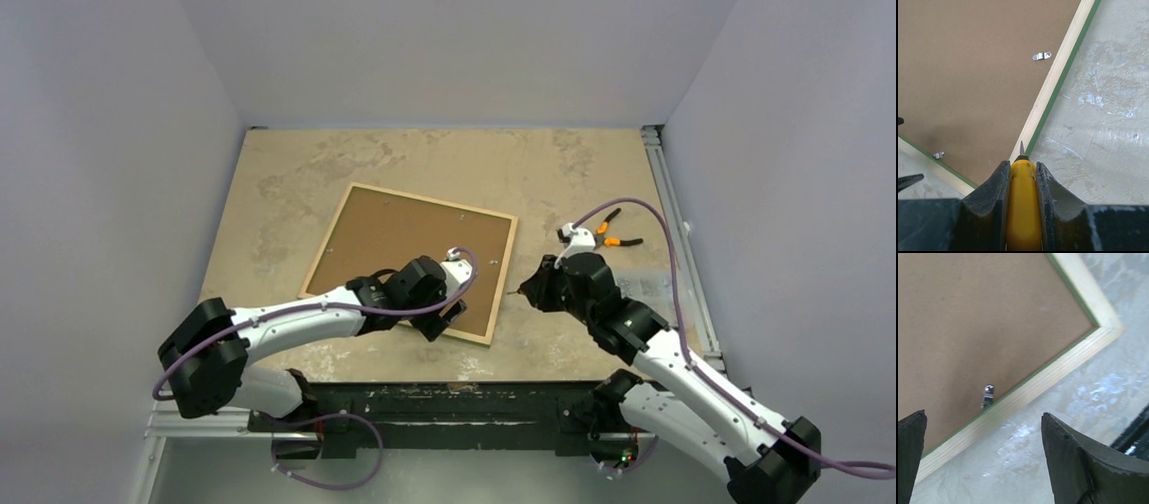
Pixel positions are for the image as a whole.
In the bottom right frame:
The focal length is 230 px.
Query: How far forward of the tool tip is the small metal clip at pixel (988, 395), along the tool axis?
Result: 3.5 centimetres in the pointing direction.
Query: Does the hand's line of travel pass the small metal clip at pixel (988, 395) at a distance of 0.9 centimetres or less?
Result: Nope.
